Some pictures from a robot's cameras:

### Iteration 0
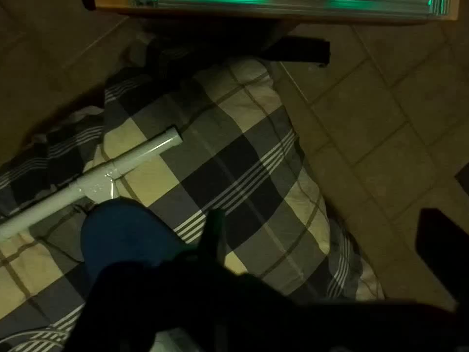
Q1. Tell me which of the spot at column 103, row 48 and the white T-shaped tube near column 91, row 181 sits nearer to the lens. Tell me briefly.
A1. The nearer one is the white T-shaped tube near column 91, row 181.


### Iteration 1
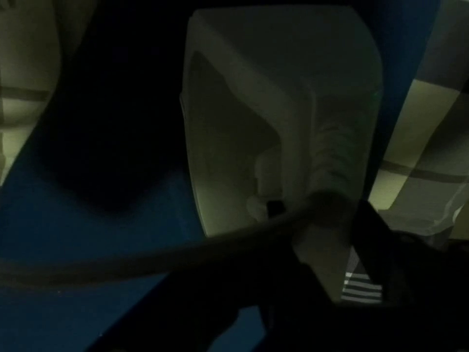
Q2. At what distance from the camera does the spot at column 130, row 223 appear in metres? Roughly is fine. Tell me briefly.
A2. That's 0.30 m.

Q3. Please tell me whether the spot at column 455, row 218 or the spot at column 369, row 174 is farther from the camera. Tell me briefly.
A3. the spot at column 455, row 218

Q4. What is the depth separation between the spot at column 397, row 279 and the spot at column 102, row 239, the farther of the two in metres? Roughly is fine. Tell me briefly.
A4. I'd say 0.20 m.

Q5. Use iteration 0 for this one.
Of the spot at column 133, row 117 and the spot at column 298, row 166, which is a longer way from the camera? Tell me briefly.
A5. The spot at column 298, row 166 is the farther one.

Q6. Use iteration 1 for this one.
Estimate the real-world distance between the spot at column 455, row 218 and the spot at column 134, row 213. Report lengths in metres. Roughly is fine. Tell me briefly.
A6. Straight line: 0.34 m.

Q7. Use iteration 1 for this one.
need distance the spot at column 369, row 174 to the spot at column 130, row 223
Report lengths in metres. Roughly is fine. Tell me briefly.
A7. ~0.21 m

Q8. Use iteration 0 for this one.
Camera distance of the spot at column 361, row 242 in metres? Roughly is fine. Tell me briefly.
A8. It's 1.46 m away.

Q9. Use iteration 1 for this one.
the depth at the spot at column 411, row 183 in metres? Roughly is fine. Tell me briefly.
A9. Depth: 0.33 m.

